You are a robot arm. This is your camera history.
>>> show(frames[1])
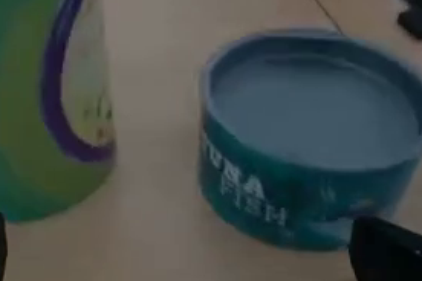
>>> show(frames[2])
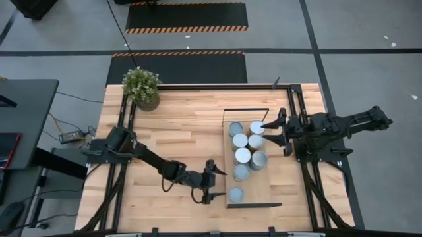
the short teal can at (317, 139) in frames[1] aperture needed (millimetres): 63
